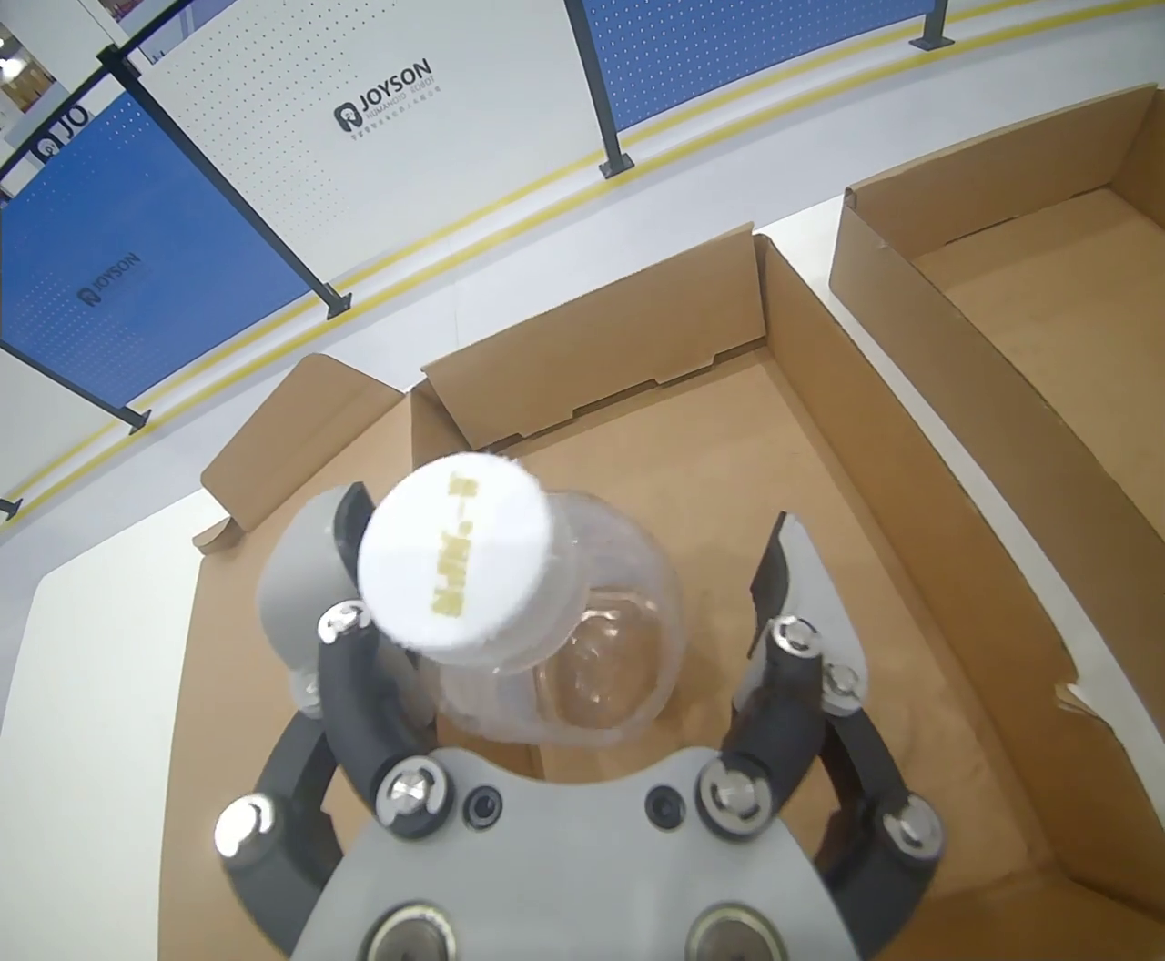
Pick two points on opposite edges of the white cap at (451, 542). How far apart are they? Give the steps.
Real span ≈ 4.0 cm
Endpoints: (407, 477), (532, 663)
Span in the image = √((532 − 407)² + (663 − 477)²) = 224 px
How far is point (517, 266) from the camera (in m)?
1.746
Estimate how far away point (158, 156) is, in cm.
147.1
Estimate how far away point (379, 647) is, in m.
0.086
